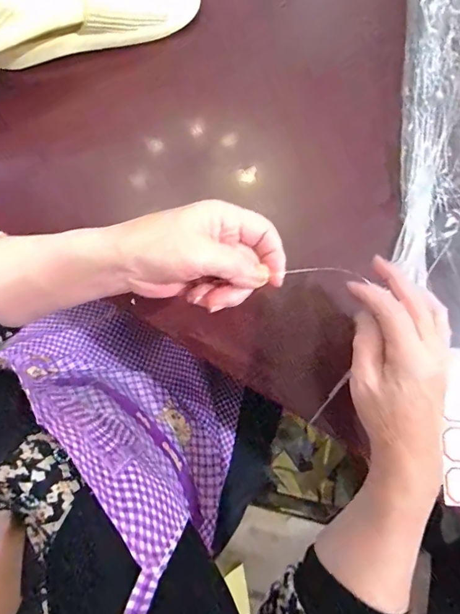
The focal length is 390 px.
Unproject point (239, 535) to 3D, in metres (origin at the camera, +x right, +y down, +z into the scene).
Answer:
(0.015, 0.377, 0.711)

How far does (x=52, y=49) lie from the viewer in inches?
16.53

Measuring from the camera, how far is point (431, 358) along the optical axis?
27.3 centimetres

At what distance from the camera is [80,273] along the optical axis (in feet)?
0.918

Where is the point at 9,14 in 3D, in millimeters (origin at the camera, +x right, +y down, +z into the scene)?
(-220, -292, 361)

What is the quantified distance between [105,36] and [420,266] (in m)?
0.429

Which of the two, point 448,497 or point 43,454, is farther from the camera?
point 448,497

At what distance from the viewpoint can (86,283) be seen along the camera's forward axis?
0.288 meters

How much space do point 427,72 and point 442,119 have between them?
6.2cm

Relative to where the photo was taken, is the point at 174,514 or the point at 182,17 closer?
the point at 174,514

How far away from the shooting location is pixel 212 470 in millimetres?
532

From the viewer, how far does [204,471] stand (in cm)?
52.9

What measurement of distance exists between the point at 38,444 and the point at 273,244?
7.90 inches

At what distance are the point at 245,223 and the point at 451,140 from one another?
0.911ft

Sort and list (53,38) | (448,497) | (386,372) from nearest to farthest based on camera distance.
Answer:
(386,372)
(448,497)
(53,38)

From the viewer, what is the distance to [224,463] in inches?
21.60

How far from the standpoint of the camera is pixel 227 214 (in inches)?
10.56

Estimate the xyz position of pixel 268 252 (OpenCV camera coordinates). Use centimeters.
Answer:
(2.7, -4.0, 27.7)

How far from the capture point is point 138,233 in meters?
0.261

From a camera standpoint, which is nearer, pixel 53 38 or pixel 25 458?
pixel 25 458

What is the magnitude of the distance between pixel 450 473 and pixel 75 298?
36.1cm

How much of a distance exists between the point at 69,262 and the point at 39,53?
1.036ft

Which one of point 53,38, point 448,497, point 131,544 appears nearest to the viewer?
point 131,544
